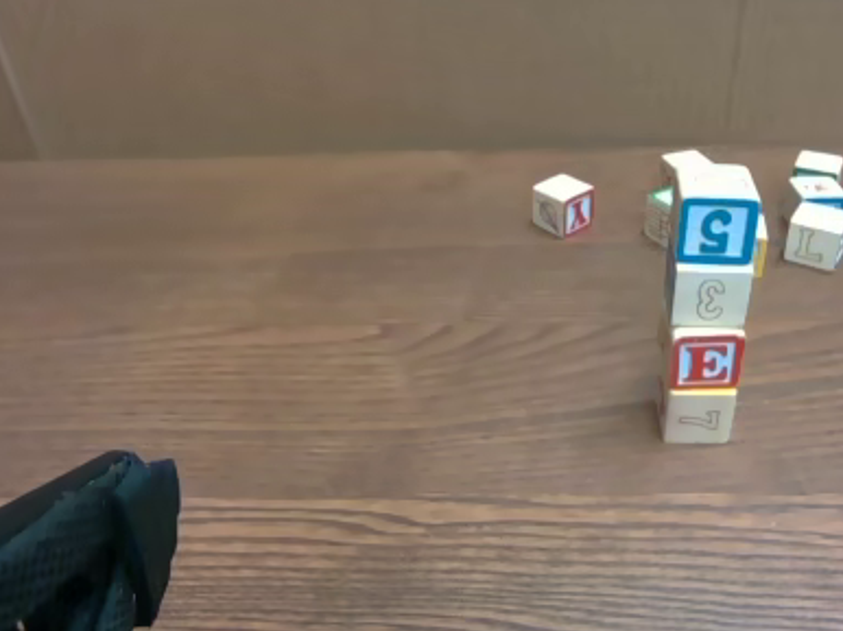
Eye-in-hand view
The side offset from the fingertips to the J-marked cube @ (x=560, y=195) works out to 37 mm to the right.
Measured along the approach axis, the fingertips are short of the stray cube @ (x=817, y=232) by 317 mm.
Compared with the jaws, the stray cube @ (x=817, y=232) is off to the right.
Measured along the approach axis, the fingertips are short of the J-marked cube @ (x=560, y=195) by 368 mm.
